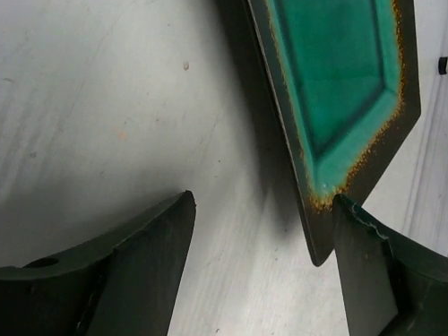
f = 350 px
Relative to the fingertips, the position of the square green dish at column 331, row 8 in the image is higher.
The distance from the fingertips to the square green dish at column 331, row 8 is 0.133 m.
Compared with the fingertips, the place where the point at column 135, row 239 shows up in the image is lower.
